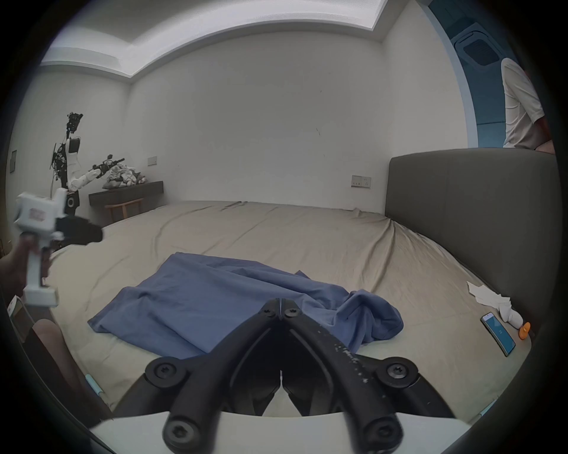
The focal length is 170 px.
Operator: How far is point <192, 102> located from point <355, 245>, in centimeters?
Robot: approximately 186.6 cm
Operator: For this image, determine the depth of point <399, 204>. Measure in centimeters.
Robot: approximately 104.3 cm
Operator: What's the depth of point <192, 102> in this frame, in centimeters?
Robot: approximately 120.1 cm
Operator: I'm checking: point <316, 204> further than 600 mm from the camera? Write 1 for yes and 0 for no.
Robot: 1
